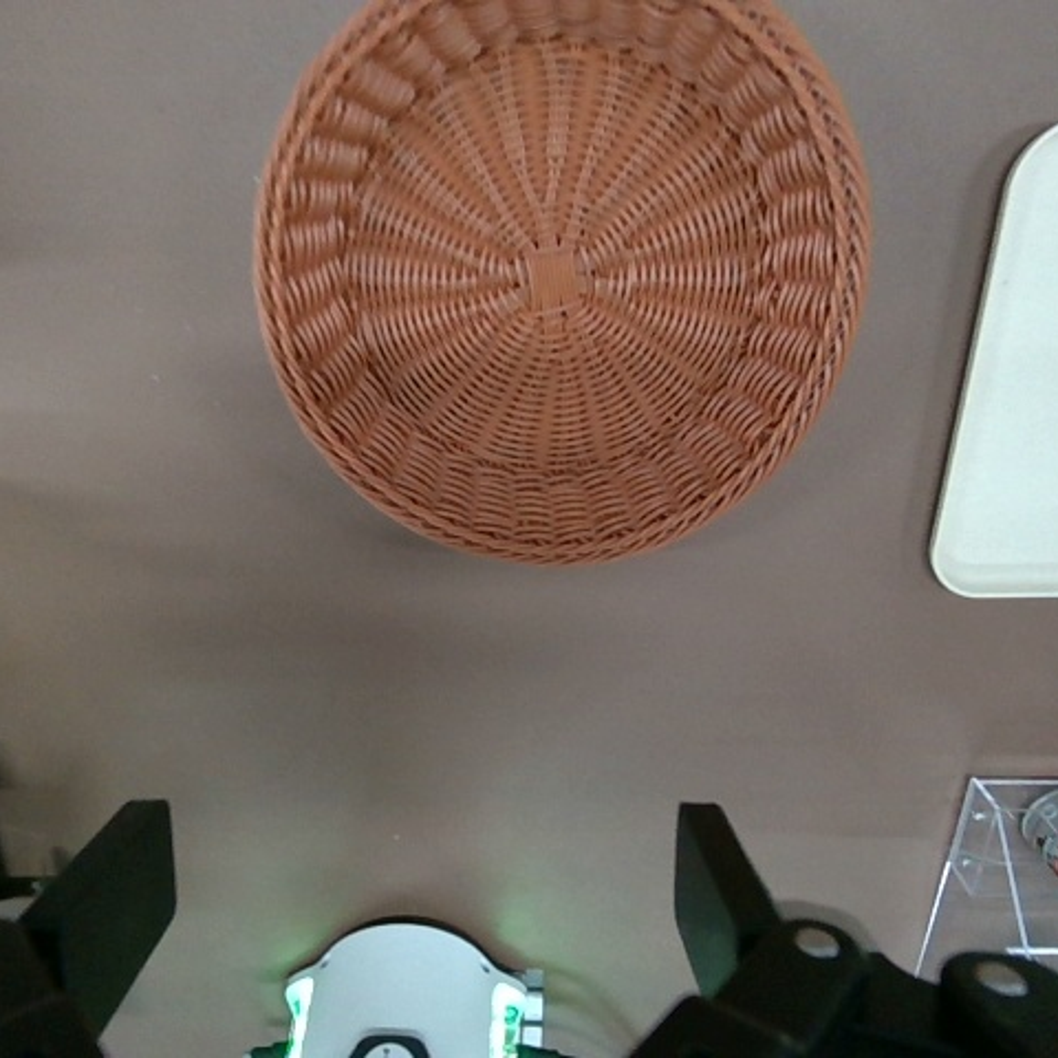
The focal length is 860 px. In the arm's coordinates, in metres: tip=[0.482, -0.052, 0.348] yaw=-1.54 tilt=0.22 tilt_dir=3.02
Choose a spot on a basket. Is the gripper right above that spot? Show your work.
Basket: pixel (565, 230)
Where the gripper would land: (488, 406)
Gap right in the image ≈ 0.041 m
Gap up in the image ≈ 0.092 m
Image right, in the arm's axes = (cos(yaw), sin(yaw)) = (cos(-1.54), sin(-1.54)) = (0.031, -1.000)
Image up, in the arm's axes = (-sin(yaw), cos(yaw)) = (1.000, 0.031)
Move = gap right * image right + gap up * image up = 0.041 * (0.031, -1.000) + 0.092 * (1.000, 0.031) = (0.093, -0.038) m
New position = tip + move = (0.482, -0.052) + (0.093, -0.038) = (0.575, -0.090) m
Distance to move = sqrt(0.093^2 + (-0.038)^2) = 0.100 m
Lined up (within 0.02 m)? 0.100 >= 0.02, so no
